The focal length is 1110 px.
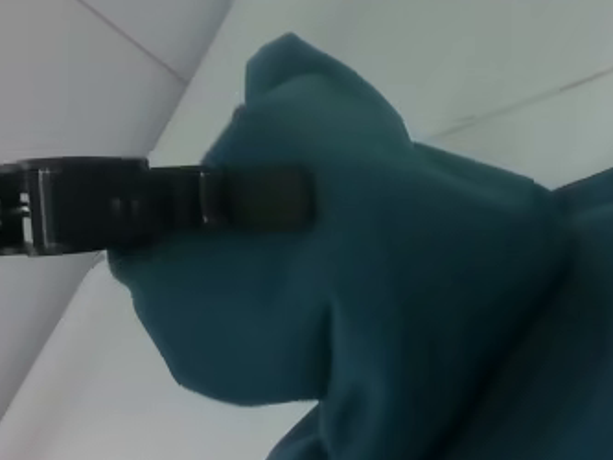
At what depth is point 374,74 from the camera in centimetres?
74.0

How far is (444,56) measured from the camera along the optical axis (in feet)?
2.205

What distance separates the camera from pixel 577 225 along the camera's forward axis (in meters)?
0.460

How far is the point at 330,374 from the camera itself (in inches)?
15.38

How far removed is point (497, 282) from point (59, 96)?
0.693 meters

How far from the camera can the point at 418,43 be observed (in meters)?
0.716

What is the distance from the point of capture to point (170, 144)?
3.333 feet

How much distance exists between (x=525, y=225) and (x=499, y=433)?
8.0cm

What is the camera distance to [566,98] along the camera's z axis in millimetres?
535

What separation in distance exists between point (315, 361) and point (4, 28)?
0.709 metres

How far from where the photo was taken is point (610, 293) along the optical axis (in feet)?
1.384

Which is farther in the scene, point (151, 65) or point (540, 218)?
point (151, 65)

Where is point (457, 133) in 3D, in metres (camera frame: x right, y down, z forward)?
(0.082, -0.053, 0.601)

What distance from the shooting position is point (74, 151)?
3.383 feet

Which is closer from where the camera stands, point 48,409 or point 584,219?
point 584,219

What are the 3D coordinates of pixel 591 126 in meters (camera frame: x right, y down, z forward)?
(0.131, -0.048, 0.504)

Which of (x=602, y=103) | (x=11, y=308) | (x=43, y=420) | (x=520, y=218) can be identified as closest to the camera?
(x=520, y=218)

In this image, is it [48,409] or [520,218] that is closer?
[520,218]

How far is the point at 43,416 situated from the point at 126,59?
14.56 inches

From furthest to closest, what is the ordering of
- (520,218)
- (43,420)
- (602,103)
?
(43,420)
(602,103)
(520,218)

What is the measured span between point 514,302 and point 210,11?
761 millimetres

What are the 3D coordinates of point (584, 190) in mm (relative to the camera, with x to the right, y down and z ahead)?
(121, -17, 479)

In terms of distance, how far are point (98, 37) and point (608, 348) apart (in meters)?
0.750
